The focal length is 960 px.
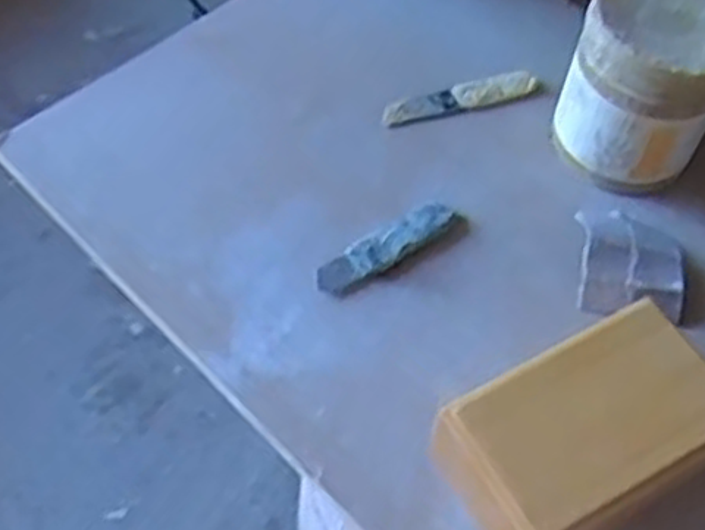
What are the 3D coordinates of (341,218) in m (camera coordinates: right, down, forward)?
(-0.006, -0.027, 0.553)

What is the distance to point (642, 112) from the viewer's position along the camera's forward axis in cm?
51.8

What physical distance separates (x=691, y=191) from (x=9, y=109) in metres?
0.792

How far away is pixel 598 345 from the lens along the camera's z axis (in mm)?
452

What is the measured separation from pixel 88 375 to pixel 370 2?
0.468m

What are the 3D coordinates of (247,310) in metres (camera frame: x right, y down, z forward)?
(-0.057, 0.024, 0.520)

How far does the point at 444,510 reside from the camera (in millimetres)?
463

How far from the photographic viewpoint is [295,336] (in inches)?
20.07

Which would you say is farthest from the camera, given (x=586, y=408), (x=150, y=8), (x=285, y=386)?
(x=150, y=8)

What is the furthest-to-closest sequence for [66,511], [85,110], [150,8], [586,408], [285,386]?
[150,8] → [66,511] → [85,110] → [285,386] → [586,408]

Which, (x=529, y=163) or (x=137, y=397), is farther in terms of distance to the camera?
(x=137, y=397)

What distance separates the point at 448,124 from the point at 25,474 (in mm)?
512

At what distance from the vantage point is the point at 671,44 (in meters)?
0.505

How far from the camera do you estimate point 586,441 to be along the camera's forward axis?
0.433 metres

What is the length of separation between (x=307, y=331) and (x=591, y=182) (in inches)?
7.70

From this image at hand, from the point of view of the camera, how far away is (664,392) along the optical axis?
1.474 feet

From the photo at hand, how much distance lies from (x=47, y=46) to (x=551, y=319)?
0.836 m

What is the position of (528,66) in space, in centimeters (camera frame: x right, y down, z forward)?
(11.4, -12.9, 62.5)

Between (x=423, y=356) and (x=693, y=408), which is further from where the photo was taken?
(x=423, y=356)

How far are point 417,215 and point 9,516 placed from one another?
503mm

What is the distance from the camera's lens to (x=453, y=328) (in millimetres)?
516

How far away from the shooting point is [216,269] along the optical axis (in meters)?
0.535

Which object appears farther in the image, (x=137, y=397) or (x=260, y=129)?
(x=137, y=397)
